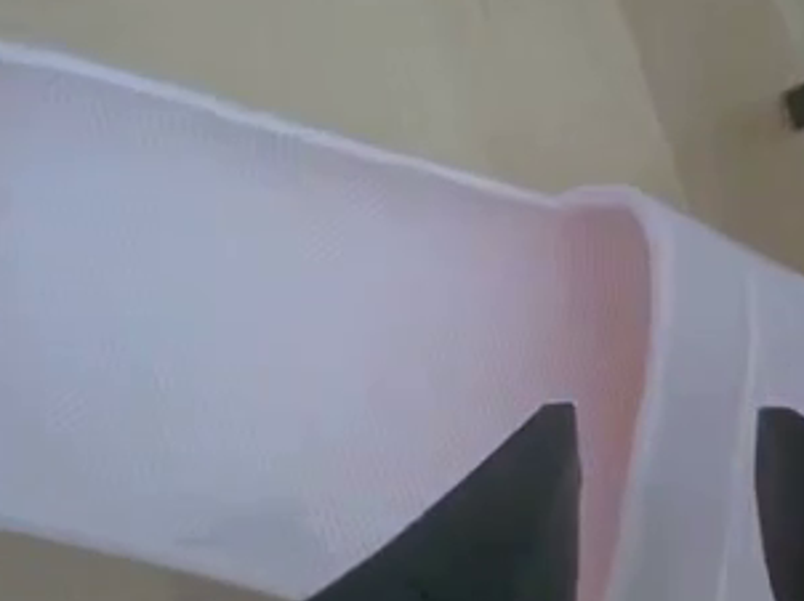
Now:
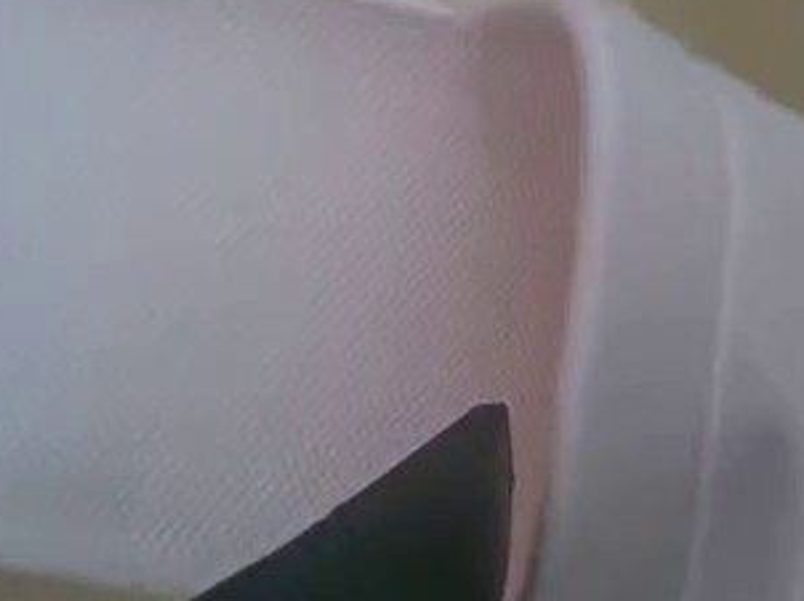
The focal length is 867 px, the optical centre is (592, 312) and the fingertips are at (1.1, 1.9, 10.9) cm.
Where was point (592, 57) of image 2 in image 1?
[660, 254]
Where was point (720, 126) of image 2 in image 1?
[746, 293]
